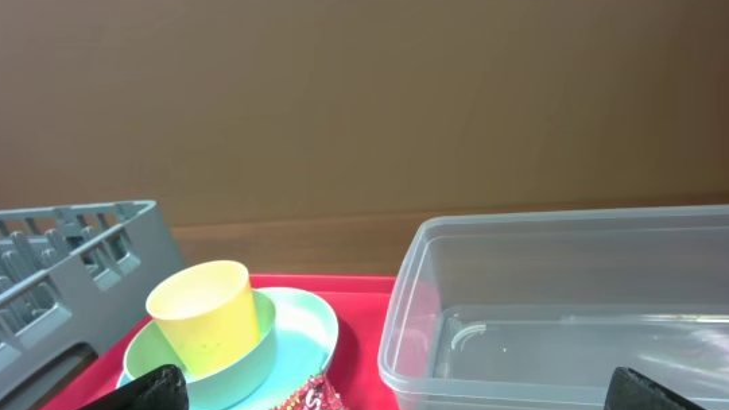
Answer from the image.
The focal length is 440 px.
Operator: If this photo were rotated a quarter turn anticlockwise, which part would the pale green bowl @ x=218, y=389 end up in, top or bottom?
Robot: bottom
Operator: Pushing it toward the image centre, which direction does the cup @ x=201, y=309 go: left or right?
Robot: right
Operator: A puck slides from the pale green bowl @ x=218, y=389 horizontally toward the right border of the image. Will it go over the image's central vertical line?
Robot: yes
